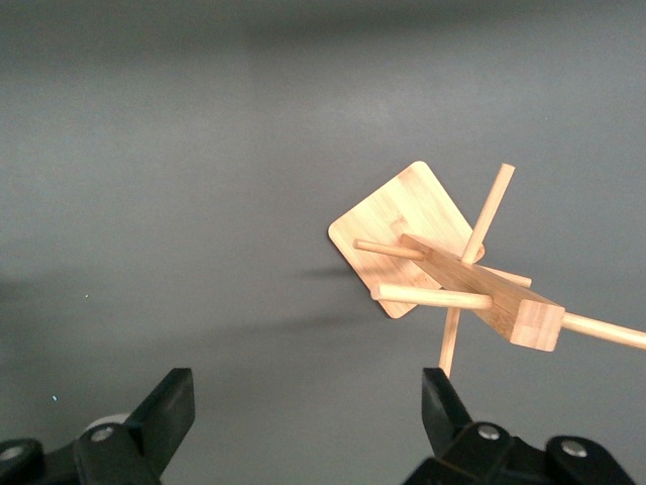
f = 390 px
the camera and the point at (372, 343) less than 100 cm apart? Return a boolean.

true

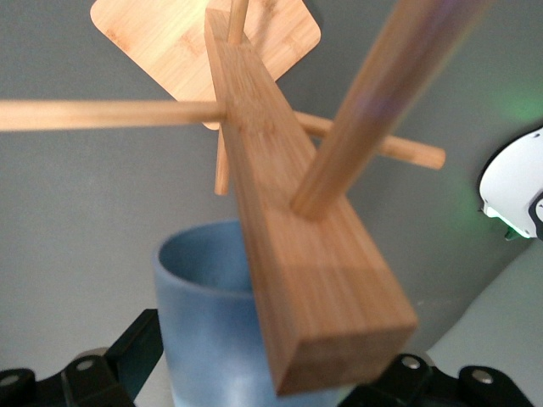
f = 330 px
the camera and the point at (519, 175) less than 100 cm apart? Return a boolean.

true

